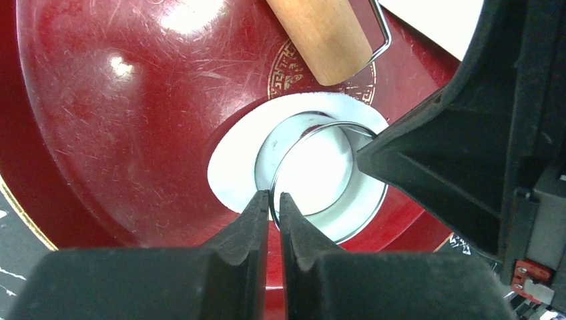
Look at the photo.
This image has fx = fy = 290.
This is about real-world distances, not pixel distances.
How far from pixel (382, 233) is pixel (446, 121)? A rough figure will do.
14 cm
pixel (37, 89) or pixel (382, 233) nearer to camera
pixel (37, 89)
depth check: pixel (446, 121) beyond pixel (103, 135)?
no
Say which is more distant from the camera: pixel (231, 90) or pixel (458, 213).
pixel (231, 90)
